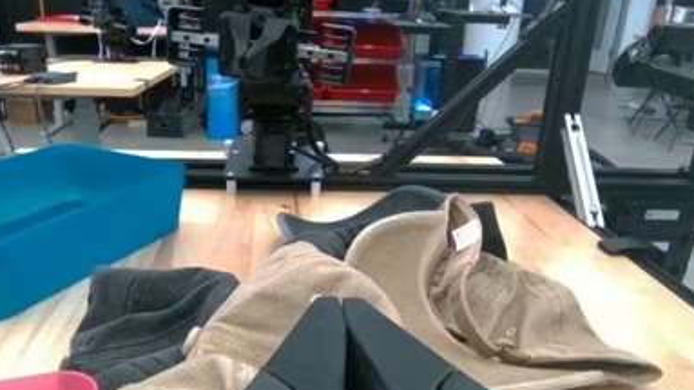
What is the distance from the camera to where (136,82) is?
2.057 meters

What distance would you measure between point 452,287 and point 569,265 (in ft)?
0.727

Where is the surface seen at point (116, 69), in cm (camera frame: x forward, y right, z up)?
(230.8, -93.0, 50.4)

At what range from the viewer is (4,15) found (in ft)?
13.486

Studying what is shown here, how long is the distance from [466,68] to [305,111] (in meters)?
3.307

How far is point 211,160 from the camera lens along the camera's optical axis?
806 millimetres

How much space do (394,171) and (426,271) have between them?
15.91 inches

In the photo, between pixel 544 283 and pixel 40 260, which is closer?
pixel 40 260

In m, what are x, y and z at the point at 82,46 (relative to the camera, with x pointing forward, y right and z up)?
(3.556, -1.655, 0.929)

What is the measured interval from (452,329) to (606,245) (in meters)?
0.296

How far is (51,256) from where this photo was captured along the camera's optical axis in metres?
0.440

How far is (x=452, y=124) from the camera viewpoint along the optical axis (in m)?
0.795

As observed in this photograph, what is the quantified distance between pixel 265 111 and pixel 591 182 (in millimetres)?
407

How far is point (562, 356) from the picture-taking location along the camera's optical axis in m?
0.395

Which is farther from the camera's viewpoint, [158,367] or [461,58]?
[461,58]

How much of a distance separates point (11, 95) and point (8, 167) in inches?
63.85

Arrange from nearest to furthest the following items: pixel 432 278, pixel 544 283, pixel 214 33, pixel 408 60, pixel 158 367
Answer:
pixel 158 367 < pixel 432 278 < pixel 544 283 < pixel 214 33 < pixel 408 60

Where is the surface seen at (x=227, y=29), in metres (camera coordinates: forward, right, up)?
(0.562, -0.116, 0.158)

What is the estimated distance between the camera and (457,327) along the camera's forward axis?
427 mm

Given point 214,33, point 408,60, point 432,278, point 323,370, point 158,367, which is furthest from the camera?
point 408,60

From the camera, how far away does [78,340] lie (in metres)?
0.364

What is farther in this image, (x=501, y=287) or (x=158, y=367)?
(x=501, y=287)

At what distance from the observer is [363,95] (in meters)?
4.652
